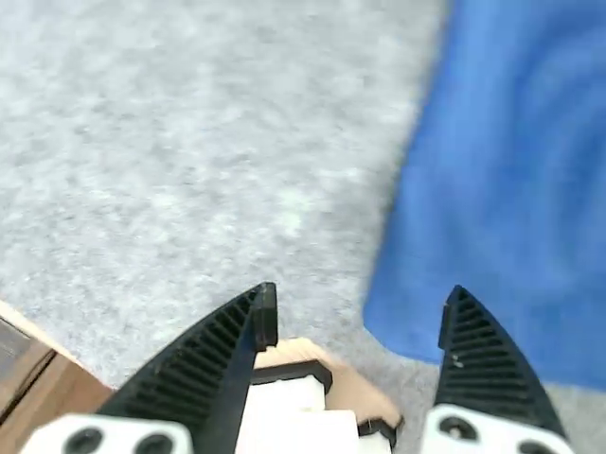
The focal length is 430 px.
### Report the depth value at the spot at pixel <403, 386>. [centimetres]
22.0 cm.

### Who is nearer to the camera, the spot at pixel <376, 305> or the spot at pixel <88, 404>?
The spot at pixel <376, 305>.

### distance camera the spot at pixel <147, 260>
[centimetres]
18.7 cm.

### distance from camera to the spot at pixel <145, 256> (centimetres)?
18.7 cm.

